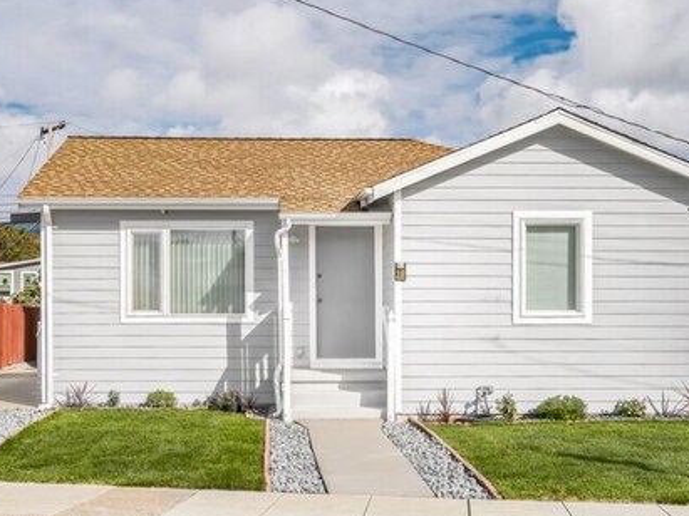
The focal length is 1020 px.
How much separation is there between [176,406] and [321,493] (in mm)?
5593

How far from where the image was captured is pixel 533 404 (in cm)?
1436

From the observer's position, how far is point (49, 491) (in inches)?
370

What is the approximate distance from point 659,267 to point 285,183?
18.5 ft

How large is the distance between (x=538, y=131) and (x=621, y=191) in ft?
4.75

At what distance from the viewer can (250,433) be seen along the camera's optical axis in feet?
41.3

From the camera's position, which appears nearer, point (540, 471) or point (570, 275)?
point (540, 471)

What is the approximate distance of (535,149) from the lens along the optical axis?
14.5 m

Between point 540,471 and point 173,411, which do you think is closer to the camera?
point 540,471

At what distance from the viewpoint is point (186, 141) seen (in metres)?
18.4

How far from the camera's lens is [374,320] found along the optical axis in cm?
1552

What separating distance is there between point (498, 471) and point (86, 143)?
34.7ft

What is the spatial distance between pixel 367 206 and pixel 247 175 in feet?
7.34

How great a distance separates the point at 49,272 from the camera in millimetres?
14860

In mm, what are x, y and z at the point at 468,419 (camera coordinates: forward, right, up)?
(14169, 1697, -2223)

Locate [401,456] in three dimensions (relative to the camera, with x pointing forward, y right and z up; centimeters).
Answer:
(1158, 64, -224)

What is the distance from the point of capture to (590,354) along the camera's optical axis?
47.3 ft

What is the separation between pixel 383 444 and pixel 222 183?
539 cm

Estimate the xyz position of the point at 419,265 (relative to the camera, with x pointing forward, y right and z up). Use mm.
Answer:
(14294, 1042, -105)

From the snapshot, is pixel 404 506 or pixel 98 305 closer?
pixel 404 506

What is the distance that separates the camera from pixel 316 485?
10169mm
